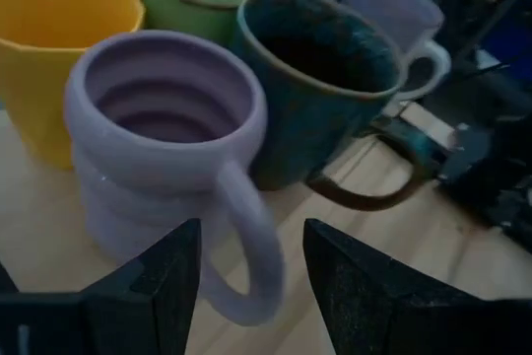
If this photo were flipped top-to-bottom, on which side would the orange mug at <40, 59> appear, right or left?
left
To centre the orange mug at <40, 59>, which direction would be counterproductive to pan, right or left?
right
